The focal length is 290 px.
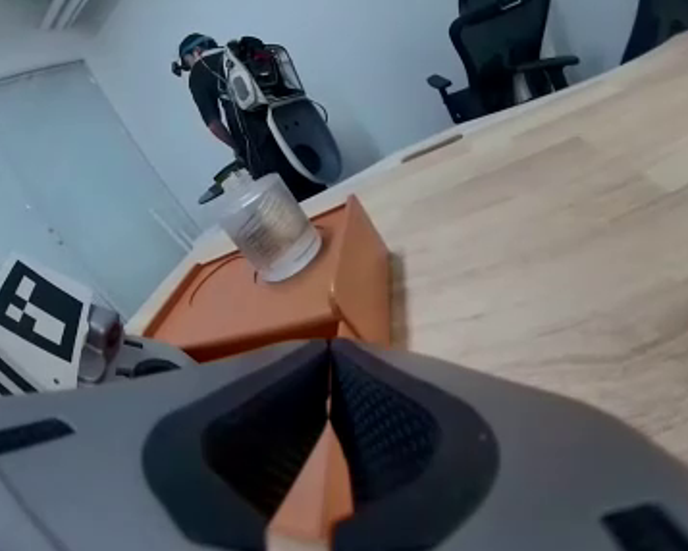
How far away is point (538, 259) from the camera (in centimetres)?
21.2

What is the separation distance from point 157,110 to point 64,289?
2544 millimetres

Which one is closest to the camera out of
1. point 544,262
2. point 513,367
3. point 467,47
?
point 513,367

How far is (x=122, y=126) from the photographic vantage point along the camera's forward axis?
186.1 cm

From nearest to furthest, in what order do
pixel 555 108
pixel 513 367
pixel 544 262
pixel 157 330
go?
pixel 513 367, pixel 544 262, pixel 157 330, pixel 555 108

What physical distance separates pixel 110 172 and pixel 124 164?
0.15 meters

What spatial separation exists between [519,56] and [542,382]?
1.43 meters

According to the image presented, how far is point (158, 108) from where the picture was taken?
6.048 ft

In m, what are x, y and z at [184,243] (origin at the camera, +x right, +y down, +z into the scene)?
(-1.110, -0.180, 1.866)

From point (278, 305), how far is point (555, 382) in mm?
191

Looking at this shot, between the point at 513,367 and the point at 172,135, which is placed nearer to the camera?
the point at 513,367

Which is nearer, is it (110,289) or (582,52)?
(582,52)

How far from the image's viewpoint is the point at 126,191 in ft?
6.23

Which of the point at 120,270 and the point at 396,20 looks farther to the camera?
the point at 120,270

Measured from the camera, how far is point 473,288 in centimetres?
22.9

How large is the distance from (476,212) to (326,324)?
0.20m

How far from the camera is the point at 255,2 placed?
1.34 metres

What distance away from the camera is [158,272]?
210.0 centimetres

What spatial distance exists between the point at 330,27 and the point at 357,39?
19.8 cm

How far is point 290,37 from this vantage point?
4.869 feet

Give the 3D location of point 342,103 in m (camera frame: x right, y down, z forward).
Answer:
(-0.003, -1.163, 1.743)

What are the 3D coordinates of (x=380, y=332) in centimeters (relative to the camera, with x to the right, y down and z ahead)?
(2.7, 4.3, 22.5)

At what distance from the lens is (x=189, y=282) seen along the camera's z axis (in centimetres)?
35.1
